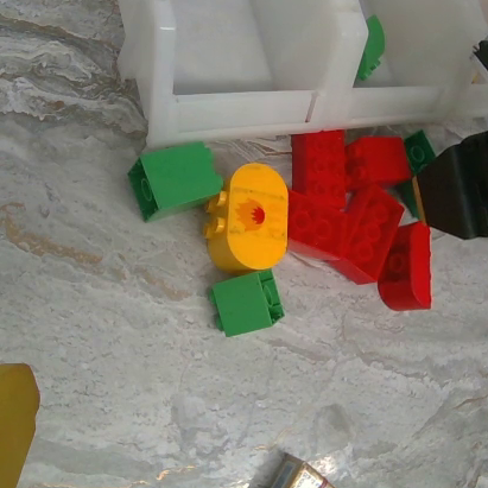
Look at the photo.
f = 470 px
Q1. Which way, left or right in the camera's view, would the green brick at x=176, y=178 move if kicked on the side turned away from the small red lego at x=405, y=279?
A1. right

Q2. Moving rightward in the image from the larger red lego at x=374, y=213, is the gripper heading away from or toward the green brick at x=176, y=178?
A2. away from

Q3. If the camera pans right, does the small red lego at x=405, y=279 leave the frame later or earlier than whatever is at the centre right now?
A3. later

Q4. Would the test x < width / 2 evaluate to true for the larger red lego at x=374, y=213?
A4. no

